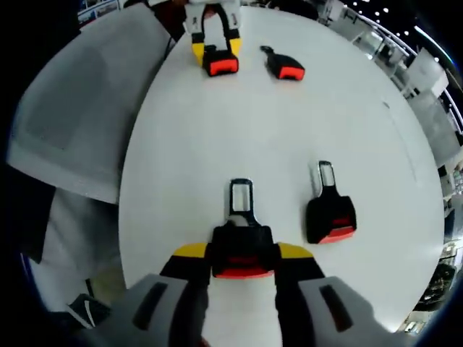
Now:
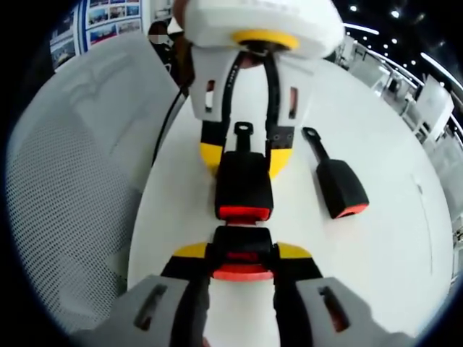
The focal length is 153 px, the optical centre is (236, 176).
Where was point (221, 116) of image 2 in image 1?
[201, 29]
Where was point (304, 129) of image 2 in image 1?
[261, 46]
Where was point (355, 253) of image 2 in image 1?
[304, 100]
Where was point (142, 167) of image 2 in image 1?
[150, 74]
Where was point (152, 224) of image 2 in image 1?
[159, 89]
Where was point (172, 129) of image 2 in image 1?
[169, 54]
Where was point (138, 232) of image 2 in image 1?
[149, 95]
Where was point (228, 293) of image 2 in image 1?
[207, 108]
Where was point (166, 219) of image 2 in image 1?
[169, 85]
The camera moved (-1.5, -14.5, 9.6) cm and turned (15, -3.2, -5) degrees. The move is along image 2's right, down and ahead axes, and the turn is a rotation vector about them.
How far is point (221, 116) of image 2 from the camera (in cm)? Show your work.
Same point in image 1: (201, 29)
Lens distortion: too large to triangulate
Depth ≈ 11.9 cm
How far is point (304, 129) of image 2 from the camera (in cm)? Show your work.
Same point in image 1: (261, 46)
Lens distortion: too large to triangulate
Depth ≈ 22.8 cm
